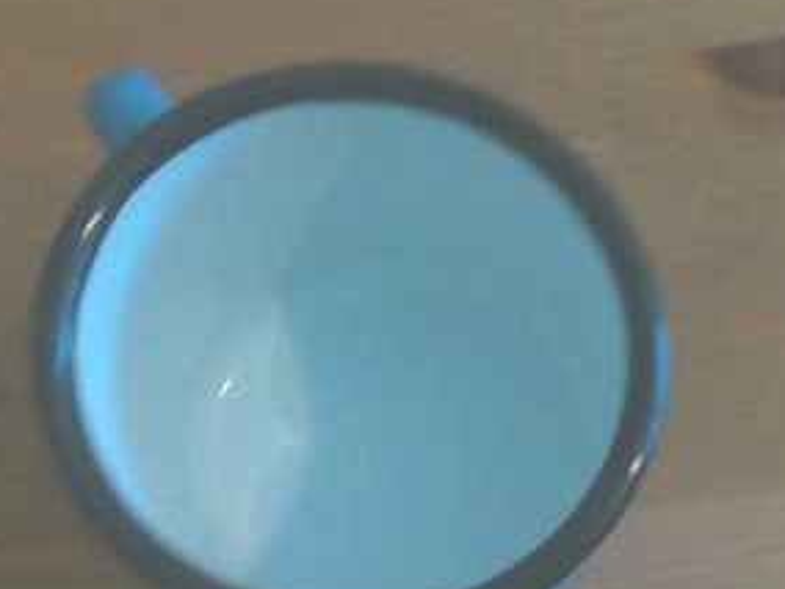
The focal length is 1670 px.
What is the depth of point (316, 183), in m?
0.288
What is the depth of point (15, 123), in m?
0.330
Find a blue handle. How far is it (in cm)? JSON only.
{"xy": [125, 98], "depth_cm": 29.3}
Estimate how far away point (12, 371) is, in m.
0.319
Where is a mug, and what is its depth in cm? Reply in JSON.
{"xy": [355, 333], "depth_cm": 30.9}
